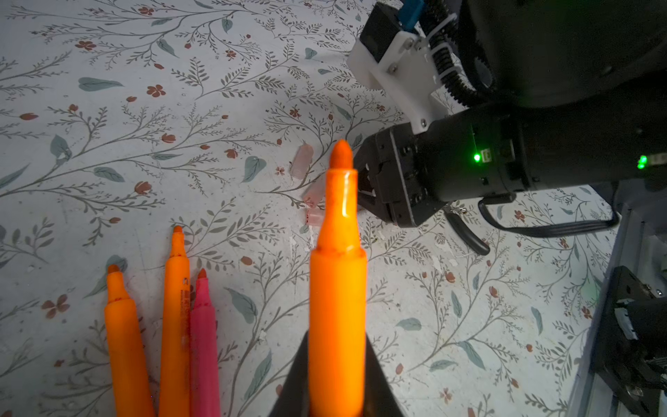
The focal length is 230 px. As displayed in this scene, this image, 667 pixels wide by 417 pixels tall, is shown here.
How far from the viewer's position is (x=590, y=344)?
0.264m

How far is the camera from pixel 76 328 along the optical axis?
0.140 meters

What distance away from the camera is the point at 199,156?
21.7cm

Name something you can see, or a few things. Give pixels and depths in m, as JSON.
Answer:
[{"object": "pink pen", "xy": [204, 343], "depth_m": 0.146}, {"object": "orange pen", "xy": [337, 282], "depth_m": 0.055}]

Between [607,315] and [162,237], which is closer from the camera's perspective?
[162,237]

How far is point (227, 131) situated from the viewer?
24.0cm

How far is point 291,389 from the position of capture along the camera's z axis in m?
0.064

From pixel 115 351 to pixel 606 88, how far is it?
10.05 inches

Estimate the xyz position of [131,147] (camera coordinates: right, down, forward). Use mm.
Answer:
(-174, -49, 201)

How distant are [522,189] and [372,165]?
0.293 ft

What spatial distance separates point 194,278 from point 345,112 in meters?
0.250

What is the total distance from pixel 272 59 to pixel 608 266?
21.83 inches

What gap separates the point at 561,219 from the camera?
0.364m

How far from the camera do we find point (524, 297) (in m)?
0.266

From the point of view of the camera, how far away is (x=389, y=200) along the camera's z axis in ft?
0.545

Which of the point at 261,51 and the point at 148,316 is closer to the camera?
the point at 148,316

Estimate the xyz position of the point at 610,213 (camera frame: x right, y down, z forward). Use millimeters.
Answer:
(500, 10, 420)

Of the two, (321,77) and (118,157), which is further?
(321,77)
